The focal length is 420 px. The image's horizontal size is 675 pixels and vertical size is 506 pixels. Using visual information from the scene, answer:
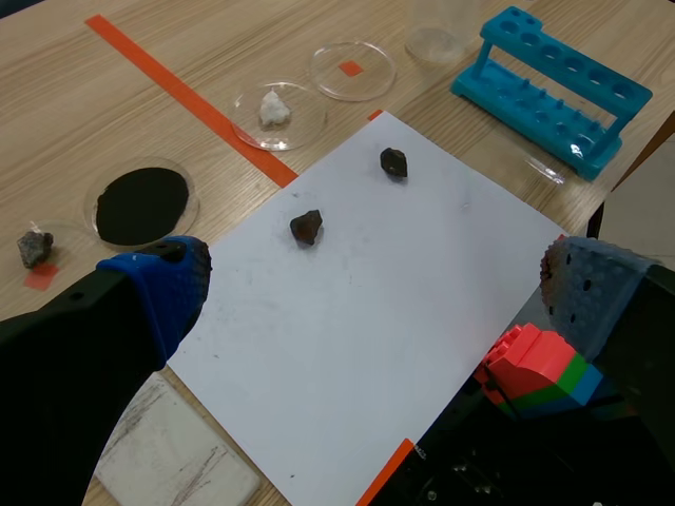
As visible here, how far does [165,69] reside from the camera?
16.77 inches

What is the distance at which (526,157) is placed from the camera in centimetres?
39.2

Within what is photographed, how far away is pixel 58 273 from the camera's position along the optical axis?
12.37 inches

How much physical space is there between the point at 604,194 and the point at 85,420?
0.426m

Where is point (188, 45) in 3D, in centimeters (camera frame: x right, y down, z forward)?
(-16.5, -23.3, 44.5)

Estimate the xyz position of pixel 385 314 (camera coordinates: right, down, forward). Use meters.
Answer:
(0.033, 0.040, 0.310)

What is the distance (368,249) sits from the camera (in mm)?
336

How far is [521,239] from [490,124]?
0.437 ft

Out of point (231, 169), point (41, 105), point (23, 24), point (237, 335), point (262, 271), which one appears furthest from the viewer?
point (23, 24)

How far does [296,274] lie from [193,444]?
0.446ft

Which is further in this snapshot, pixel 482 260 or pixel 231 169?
pixel 231 169

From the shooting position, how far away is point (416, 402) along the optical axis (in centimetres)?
28.1

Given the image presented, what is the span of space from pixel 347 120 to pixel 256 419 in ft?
0.922

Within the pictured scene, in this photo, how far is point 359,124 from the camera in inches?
15.77

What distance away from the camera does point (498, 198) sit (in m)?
0.367

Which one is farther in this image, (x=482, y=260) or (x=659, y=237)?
(x=659, y=237)

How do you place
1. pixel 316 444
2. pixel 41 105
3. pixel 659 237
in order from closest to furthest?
pixel 316 444
pixel 41 105
pixel 659 237

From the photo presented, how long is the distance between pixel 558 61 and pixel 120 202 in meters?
0.384

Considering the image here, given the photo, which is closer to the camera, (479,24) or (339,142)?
(339,142)

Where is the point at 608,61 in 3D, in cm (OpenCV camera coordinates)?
(30.4, -22.7, 46.8)

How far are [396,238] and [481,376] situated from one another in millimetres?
124

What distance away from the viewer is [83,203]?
1.129 feet

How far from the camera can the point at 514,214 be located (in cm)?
36.0
